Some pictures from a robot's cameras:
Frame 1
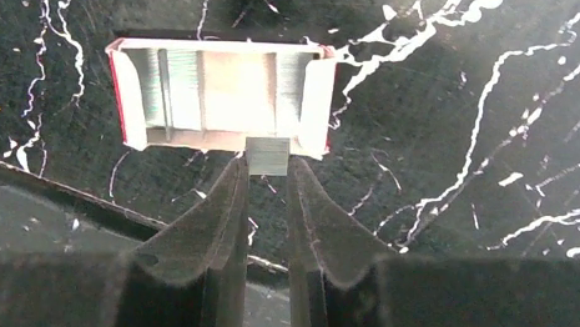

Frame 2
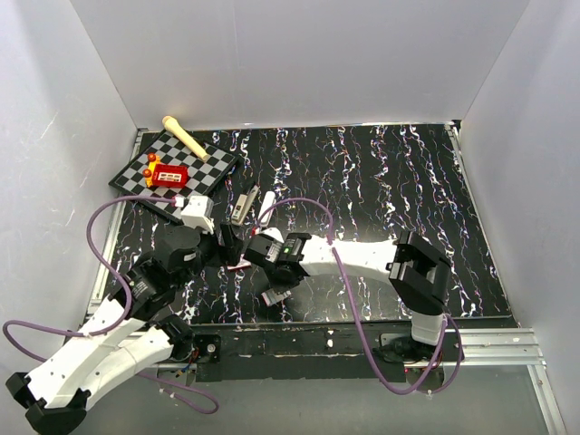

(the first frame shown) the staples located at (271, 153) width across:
1.3 cm
